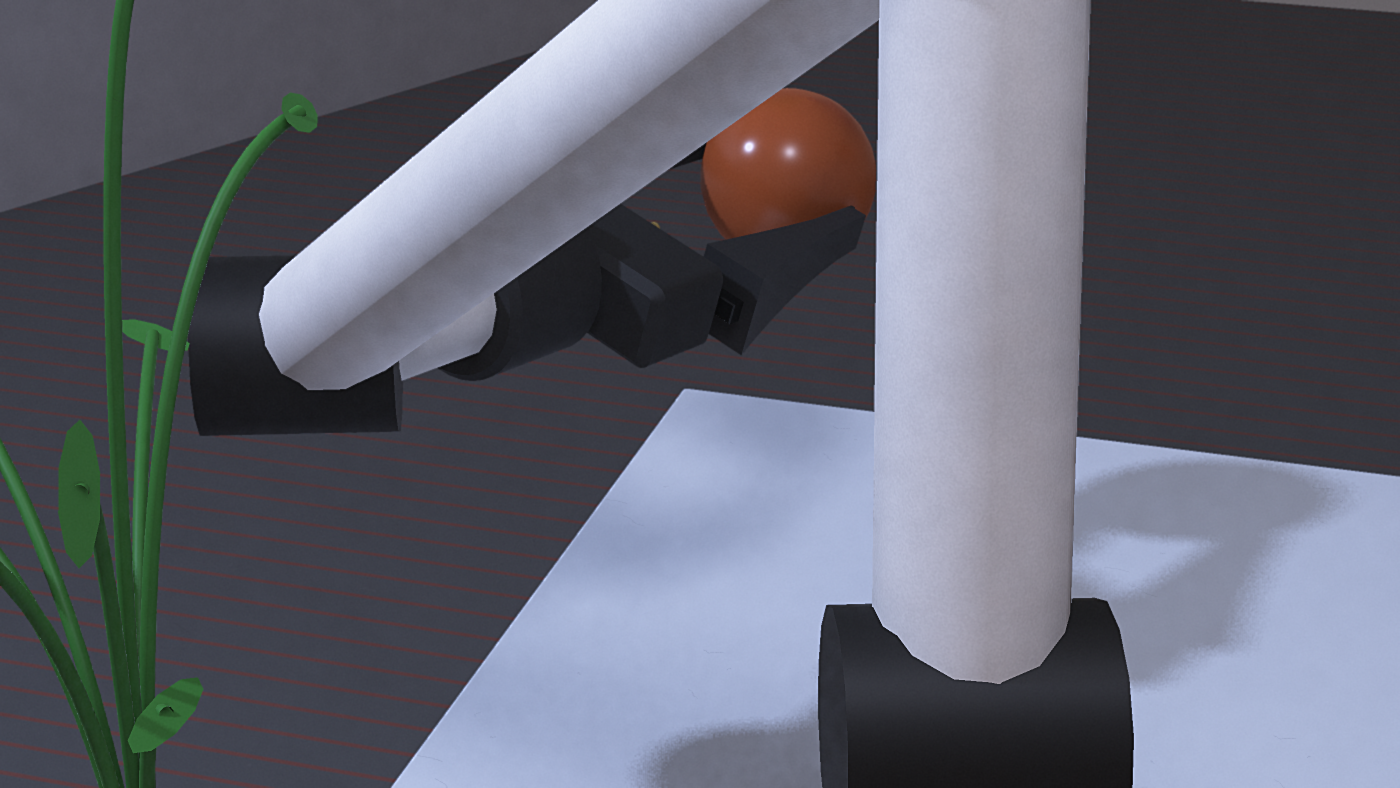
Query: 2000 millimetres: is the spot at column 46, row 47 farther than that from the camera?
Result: yes
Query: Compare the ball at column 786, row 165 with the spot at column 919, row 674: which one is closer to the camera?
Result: the spot at column 919, row 674
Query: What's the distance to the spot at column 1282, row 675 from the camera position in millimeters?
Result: 993 millimetres
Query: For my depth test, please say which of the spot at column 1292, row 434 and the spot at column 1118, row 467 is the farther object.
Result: the spot at column 1292, row 434
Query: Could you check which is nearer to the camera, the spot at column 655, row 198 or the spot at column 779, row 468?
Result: the spot at column 779, row 468
